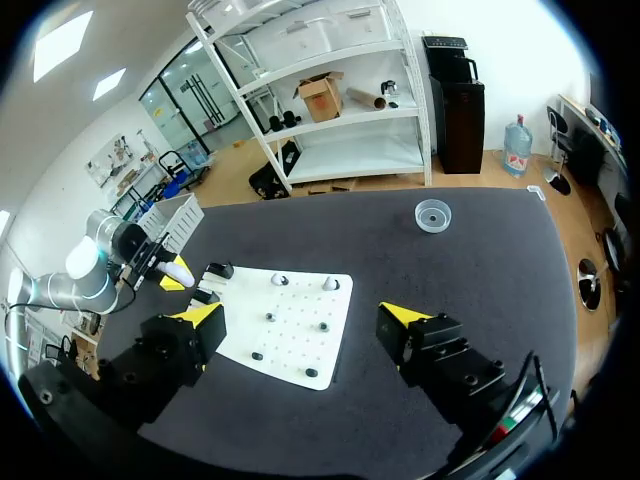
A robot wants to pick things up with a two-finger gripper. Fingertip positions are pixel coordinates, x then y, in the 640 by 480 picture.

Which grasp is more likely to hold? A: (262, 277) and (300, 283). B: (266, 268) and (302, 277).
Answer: A

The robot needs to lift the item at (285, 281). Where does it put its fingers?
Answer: [[276, 290], [283, 271]]

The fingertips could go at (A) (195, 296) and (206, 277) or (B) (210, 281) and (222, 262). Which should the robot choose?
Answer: B

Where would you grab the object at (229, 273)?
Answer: [[225, 257], [230, 287]]

